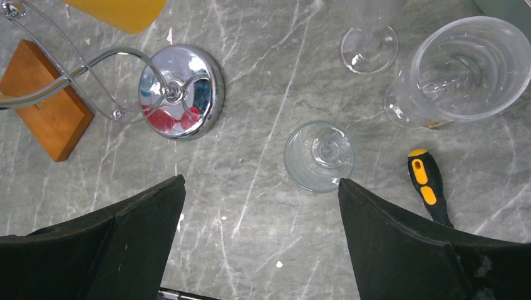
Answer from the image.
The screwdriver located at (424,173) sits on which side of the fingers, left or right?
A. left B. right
B
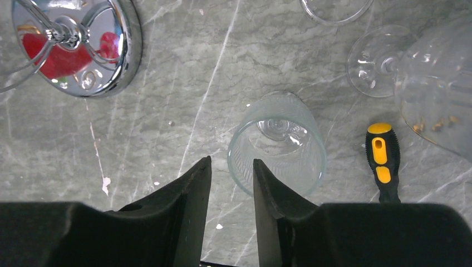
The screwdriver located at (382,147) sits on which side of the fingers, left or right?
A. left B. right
B
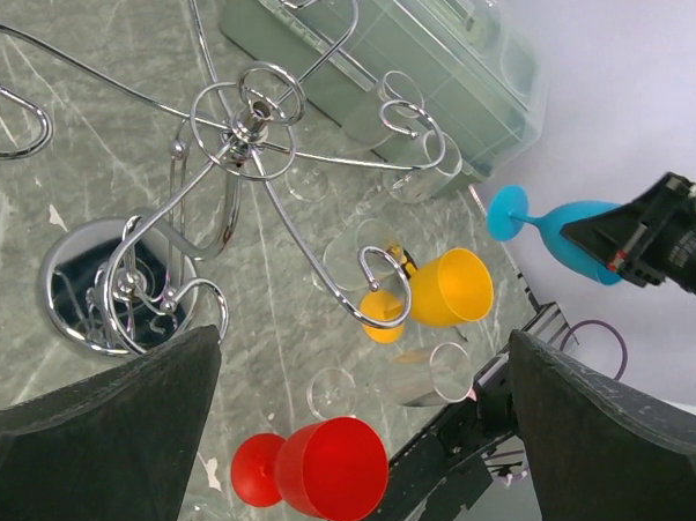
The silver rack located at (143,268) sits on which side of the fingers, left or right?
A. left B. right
A
